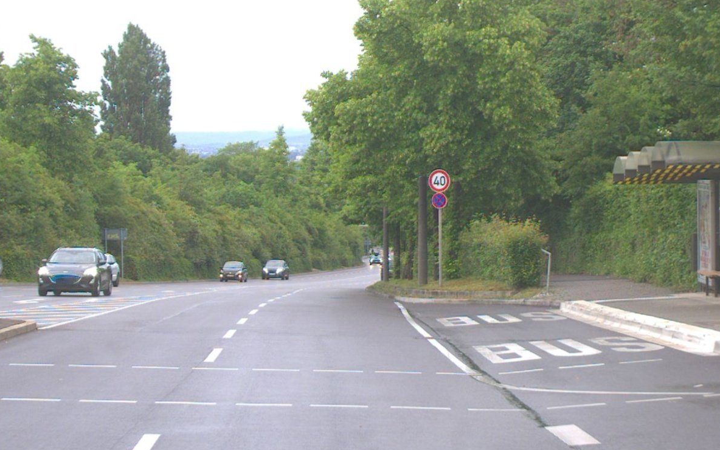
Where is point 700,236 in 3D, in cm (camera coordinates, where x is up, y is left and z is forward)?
(-25, -734, 4517)

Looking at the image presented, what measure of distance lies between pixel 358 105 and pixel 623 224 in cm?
802

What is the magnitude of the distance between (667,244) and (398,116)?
11.3 m

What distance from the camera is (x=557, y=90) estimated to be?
187 feet

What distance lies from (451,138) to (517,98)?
81.5 inches

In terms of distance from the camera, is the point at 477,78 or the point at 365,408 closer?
the point at 365,408

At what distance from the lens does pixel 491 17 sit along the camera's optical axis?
2255 inches

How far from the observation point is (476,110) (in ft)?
188

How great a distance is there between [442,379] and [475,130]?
35191mm

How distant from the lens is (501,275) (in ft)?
178

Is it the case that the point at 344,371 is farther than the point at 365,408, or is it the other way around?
the point at 344,371

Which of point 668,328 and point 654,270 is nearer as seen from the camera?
point 668,328

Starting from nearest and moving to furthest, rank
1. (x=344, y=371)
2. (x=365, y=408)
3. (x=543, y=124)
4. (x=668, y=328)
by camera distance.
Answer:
(x=365, y=408) < (x=344, y=371) < (x=668, y=328) < (x=543, y=124)

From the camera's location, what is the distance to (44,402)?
18.5 m

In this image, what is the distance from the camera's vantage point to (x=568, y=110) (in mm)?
56833

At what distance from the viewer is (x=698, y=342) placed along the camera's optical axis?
1066 inches

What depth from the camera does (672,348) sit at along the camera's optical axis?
26.2 meters

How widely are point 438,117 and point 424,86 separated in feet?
4.39

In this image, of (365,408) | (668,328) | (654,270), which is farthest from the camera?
(654,270)

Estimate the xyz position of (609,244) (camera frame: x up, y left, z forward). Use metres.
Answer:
(-0.56, -6.98, 58.43)

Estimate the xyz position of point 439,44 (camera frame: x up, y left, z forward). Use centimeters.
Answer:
(499, -221, 5811)

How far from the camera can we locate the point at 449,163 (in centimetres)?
5802

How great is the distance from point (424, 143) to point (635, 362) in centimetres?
3392
